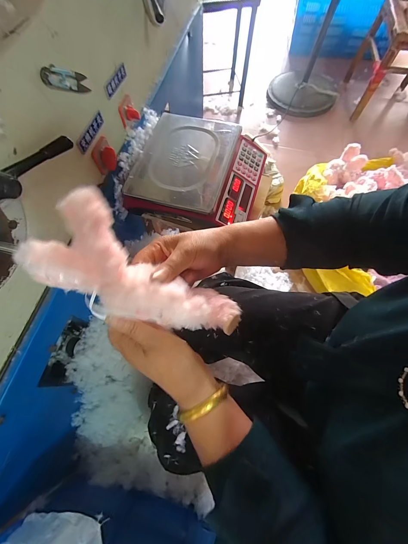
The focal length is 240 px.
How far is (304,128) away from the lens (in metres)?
1.47

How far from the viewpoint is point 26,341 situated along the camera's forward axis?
427 mm

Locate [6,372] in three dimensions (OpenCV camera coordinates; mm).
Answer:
(-332, 169, 407)

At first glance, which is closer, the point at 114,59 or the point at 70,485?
the point at 114,59

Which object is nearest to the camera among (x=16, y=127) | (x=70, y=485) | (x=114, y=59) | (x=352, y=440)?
(x=352, y=440)

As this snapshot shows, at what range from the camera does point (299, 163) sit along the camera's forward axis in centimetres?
129.5

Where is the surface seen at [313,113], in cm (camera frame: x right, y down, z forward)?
(66.3, -95.8, 146.5)

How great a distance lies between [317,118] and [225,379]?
1574mm

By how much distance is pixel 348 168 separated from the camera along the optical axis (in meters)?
1.13

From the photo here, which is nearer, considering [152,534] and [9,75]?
[9,75]

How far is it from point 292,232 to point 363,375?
18.4cm

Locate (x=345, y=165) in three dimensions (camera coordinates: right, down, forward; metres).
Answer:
(0.654, -0.493, 1.119)

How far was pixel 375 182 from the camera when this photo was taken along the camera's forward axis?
1069 millimetres

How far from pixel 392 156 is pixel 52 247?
158.8 centimetres

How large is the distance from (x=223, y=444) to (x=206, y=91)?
77.95 inches

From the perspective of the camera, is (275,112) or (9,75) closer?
(9,75)

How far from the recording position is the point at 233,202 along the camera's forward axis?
60.8cm

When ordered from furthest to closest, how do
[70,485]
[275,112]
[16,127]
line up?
1. [275,112]
2. [70,485]
3. [16,127]

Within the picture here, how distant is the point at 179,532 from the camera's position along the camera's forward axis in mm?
607

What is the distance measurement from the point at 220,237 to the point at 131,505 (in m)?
0.79

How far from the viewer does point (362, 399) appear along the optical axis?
0.643ft

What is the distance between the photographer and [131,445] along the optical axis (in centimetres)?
72.6

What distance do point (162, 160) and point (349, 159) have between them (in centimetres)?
97.7
